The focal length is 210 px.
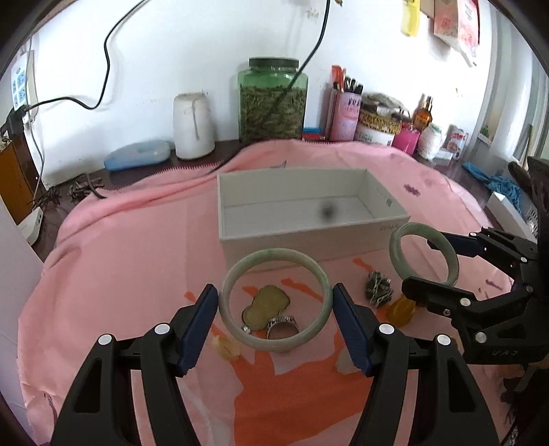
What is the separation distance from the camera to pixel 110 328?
0.419 feet

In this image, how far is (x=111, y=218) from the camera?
0.21m

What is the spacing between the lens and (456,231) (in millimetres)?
239

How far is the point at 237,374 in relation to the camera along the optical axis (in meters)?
0.12

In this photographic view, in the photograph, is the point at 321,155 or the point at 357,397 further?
the point at 321,155

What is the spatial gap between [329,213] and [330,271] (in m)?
0.08

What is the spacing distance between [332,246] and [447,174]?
0.49m

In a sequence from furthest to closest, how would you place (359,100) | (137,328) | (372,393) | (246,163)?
(359,100), (246,163), (137,328), (372,393)

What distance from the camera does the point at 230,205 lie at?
23.7cm

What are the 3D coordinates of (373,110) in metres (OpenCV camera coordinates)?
(0.211, -0.264, 0.362)

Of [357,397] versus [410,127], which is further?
[410,127]

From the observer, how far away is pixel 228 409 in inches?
4.03

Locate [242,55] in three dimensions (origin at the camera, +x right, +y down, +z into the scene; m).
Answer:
(-0.060, -0.324, 0.277)

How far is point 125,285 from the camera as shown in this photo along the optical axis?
15.9cm

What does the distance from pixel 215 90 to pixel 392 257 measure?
0.39 meters

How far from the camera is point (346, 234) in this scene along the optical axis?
17.5 centimetres

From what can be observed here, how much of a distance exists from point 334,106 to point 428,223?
28.4cm

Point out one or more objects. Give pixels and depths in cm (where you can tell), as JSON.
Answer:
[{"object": "white cup", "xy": [192, 125], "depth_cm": 29.4}, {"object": "pale green jade bangle", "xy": [270, 255]}, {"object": "green glass jar", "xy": [272, 100]}, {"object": "gourd pendant", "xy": [266, 305], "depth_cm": 16.2}, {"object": "open white box", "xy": [308, 236], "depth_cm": 16.5}]
